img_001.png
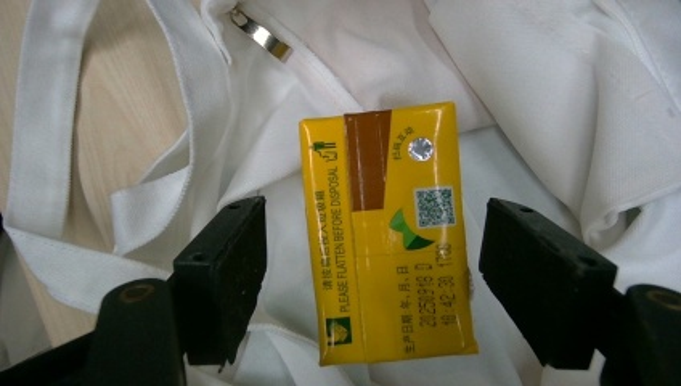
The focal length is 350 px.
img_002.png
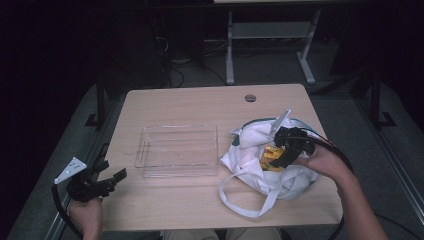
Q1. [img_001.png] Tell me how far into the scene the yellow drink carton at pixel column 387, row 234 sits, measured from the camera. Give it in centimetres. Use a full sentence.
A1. The yellow drink carton at pixel column 387, row 234 is at a depth of 8.6 cm.

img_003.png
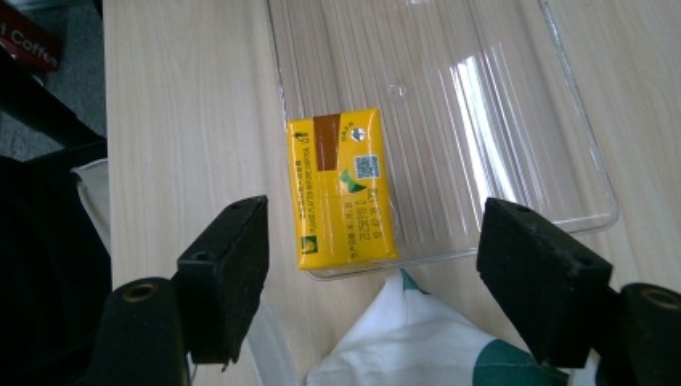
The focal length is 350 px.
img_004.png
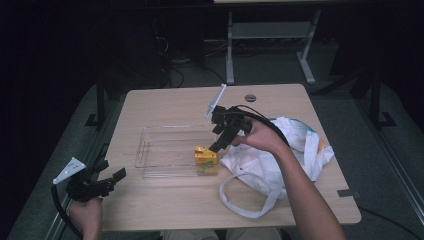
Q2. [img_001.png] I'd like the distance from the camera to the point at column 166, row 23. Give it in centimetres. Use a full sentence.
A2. The distance from the camera to the point at column 166, row 23 is 12.6 cm.

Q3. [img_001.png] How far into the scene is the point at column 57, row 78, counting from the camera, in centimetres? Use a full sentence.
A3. The point at column 57, row 78 is at a depth of 18.2 cm.

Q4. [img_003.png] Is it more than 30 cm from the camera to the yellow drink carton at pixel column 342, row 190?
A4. No.

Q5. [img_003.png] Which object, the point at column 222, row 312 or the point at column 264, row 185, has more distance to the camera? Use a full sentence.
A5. In terms of distance to the camera, between the point at column 222, row 312 and the point at column 264, row 185 the larger belongs to the point at column 264, row 185.

